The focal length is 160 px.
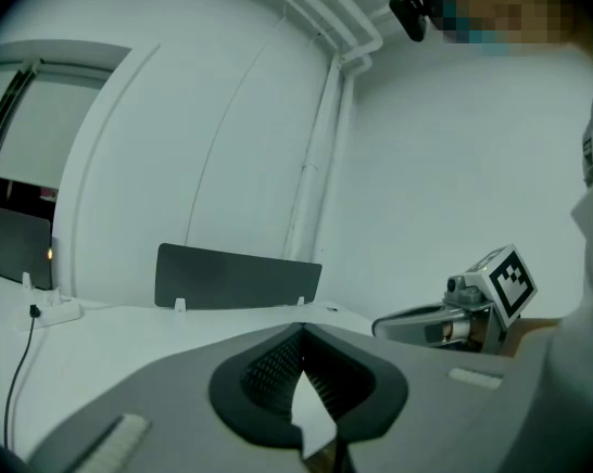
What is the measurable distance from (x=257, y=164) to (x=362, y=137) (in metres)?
0.909

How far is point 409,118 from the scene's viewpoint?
34.17 inches

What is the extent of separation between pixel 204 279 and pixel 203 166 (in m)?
0.473

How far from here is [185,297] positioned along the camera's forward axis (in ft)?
1.721

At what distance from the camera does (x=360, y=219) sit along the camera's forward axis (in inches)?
40.82

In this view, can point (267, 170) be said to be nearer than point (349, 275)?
Yes

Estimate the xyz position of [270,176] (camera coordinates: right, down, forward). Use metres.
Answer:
(-0.136, -0.322, 0.844)

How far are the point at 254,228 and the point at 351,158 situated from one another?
938mm

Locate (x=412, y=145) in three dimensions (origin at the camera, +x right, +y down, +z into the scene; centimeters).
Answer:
(73.7, -59.1, 84.6)

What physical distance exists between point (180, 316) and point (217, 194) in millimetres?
518

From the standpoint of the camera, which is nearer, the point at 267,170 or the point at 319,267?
the point at 267,170

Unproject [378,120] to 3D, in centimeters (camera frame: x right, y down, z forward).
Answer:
(63.6, -91.8, 105.9)

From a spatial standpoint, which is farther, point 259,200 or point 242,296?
point 259,200

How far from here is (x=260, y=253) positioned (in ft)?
2.780

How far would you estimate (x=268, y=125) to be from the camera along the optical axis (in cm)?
79.8

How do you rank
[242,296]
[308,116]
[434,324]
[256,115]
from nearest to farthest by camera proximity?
[434,324], [242,296], [256,115], [308,116]

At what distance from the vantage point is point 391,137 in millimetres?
964

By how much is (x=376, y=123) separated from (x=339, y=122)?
0.975 feet

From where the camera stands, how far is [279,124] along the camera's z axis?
0.838 m

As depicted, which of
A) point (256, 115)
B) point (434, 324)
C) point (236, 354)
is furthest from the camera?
point (256, 115)

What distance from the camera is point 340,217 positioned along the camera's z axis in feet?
3.754

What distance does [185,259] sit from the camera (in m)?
0.516

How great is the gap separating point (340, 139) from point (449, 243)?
38.19 inches
